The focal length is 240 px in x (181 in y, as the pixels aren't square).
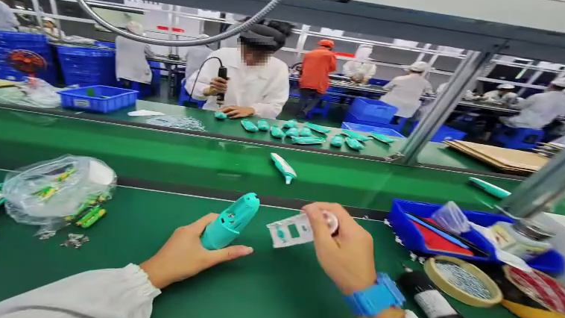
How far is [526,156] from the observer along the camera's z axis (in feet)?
3.56

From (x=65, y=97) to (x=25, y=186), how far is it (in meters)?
0.59

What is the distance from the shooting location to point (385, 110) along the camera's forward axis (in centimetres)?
332.1

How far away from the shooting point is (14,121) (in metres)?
0.72

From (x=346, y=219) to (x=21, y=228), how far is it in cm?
43.7

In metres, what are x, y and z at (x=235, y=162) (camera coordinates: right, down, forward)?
(-0.236, 0.025, 1.140)

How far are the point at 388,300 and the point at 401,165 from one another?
2.320 ft

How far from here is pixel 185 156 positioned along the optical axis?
111.9 cm

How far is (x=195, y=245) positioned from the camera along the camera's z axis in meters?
0.28

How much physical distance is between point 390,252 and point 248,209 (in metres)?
0.31

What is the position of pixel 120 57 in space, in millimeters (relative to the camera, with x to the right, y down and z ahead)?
(-2111, -1773, 2666)

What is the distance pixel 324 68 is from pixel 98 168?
335.4 cm

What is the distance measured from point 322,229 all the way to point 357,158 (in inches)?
25.18

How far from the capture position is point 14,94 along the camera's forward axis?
680 millimetres

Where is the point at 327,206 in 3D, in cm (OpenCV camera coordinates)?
(5.0, 7.3, 29.2)

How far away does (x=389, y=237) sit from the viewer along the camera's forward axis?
0.48 metres

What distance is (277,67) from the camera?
1.11 meters

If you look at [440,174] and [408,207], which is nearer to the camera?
[408,207]

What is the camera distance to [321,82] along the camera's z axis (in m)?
3.26
